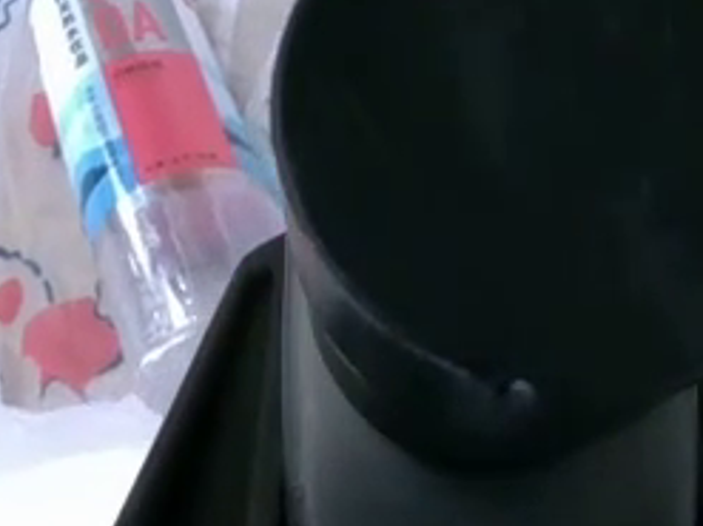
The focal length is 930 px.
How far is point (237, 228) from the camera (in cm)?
24.9
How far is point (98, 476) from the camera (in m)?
0.244
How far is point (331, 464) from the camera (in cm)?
8.0
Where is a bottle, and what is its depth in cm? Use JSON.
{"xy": [180, 200], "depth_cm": 25.3}
